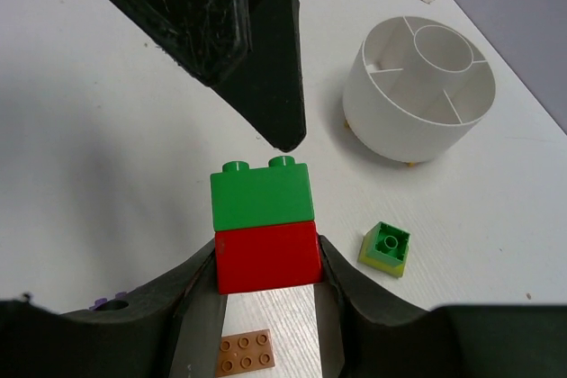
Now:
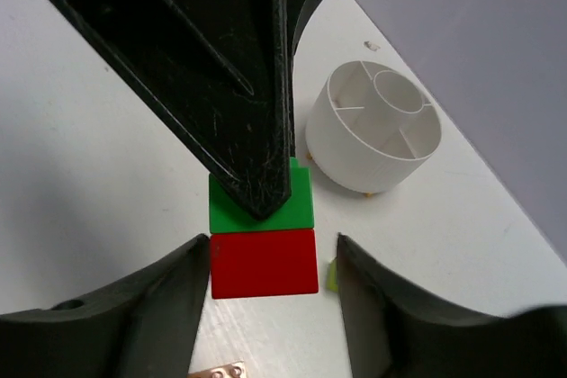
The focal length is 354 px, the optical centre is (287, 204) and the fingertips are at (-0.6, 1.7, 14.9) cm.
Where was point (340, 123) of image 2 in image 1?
[375, 88]
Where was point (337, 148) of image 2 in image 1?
[373, 114]
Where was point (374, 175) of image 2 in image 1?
[414, 144]
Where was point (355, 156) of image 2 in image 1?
[391, 123]
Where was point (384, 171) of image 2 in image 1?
[425, 139]
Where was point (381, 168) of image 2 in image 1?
[421, 136]
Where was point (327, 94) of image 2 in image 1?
[361, 56]
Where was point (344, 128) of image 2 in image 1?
[379, 93]
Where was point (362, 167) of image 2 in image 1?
[400, 135]
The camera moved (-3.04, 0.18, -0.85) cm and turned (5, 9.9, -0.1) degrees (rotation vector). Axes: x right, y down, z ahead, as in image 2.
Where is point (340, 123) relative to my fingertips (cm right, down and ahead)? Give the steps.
Match in image 1: (375, 88)
Lens distortion: small
Without the rotation = (375, 88) rotated by (-5, -9.9, 0.1) degrees = (311, 124)
Disparity in x = 311 - 340 = -29 px
Pixels from centre = 311 - 287 = 24 px
Depth = (focal length * move right - pixels from centre * move ahead) / disparity = (354 * (-3.04) - 24 * (-0.85)) / (-29) = (-1076.16 - (-20.4)) / (-29) = -1055.76 / (-29) = 36.4 cm
Right of the camera = (x - centre x) * depth / focal length = (340 - 287) * 36.4 / 354 = 5.4 cm
Down from the camera = (y - centre y) * depth / focal length = (123 - 204) * 36.4 / 354 = -8.3 cm
From the fingertips = (right, down, depth) - fingertips = (5.4, -8.3, 36.4) - (-0.6, 1.7, 14.9) = (6.0, -10.0, 21.5) cm
If I closed now, would that point be between the fingertips? no
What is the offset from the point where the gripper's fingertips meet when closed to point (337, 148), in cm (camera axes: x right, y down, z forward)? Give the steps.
Match in image 1: (373, 114)
Lens distortion: small
Without the rotation = (373, 114) rotated by (-5, -9.9, 0.1) degrees = (309, 148)
Disparity in x = 309 - 337 = -28 px
Pixels from centre = 309 - 287 = 22 px
Depth = (focal length * move right - pixels from centre * move ahead) / disparity = (354 * (-3.04) - 22 * (-0.85)) / (-28) = (-1076.16 - (-18.7)) / (-28) = -1057.46 / (-28) = 37.8 cm
Right of the camera = (x - centre x) * depth / focal length = (337 - 287) * 37.8 / 354 = 5.3 cm
Down from the camera = (y - centre y) * depth / focal length = (148 - 204) * 37.8 / 354 = -6.0 cm
From the fingertips = (right, down, depth) - fingertips = (5.3, -6.0, 37.8) - (-0.6, 1.7, 14.9) = (5.9, -7.7, 22.9) cm
If I closed now, would that point be between the fingertips? no
